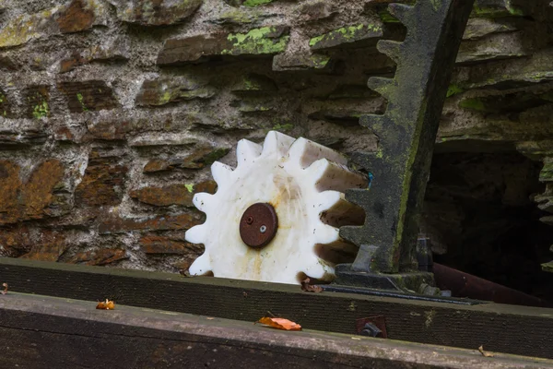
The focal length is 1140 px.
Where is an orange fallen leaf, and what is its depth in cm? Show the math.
Location: (280, 323)
Endpoints: (259, 319), (300, 327)
Size in pixels = √((300 - 259)² + (327 - 319)²) = 42 px
Actual size ≈ 6.8 cm
Distance = focal length · actual size / size in pixels = 1140 · 6.8 / 42 = 184.6 cm
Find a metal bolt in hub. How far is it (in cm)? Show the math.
Location: (258, 225)
Endpoints: (250, 246), (266, 203)
Size in pixels = √((266 - 250)² + (246 - 203)²) = 46 px
Actual size ≈ 10.9 cm
Distance = focal length · actual size / size in pixels = 1140 · 10.9 / 46 = 270.1 cm
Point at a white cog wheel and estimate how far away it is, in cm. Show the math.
Location: (277, 212)
Endpoints: (189, 269), (357, 173)
Size in pixels = √((357 - 189)² + (269 - 173)²) = 193 px
Actual size ≈ 45.4 cm
Distance = focal length · actual size / size in pixels = 1140 · 45.4 / 193 = 268.2 cm
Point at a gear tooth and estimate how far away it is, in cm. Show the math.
Location: (313, 153)
Endpoints: (289, 148), (347, 159)
Size in pixels = √((347 - 289)² + (159 - 148)²) = 59 px
Actual size ≈ 13.8 cm
Distance = focal length · actual size / size in pixels = 1140 · 13.8 / 59 = 266.6 cm
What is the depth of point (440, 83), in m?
2.380
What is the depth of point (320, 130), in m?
3.048
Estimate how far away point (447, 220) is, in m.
3.266
